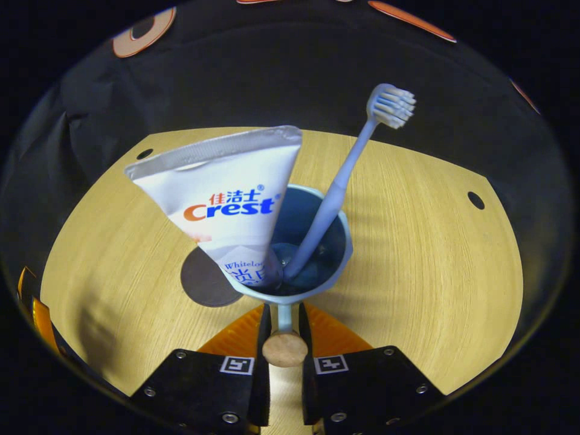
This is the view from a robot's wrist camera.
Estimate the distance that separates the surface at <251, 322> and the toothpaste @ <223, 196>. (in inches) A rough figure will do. 4
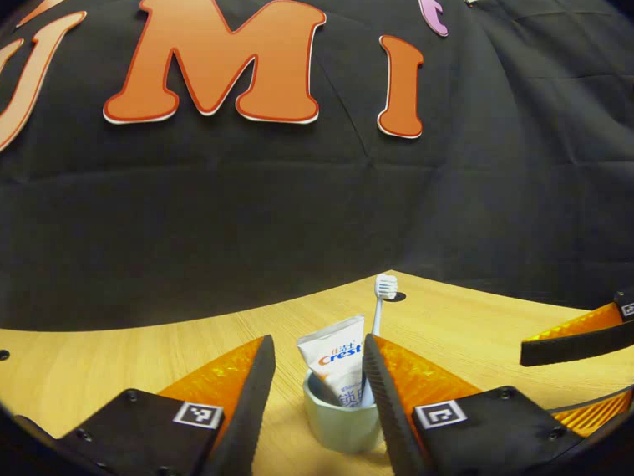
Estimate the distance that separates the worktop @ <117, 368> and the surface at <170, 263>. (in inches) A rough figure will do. 9
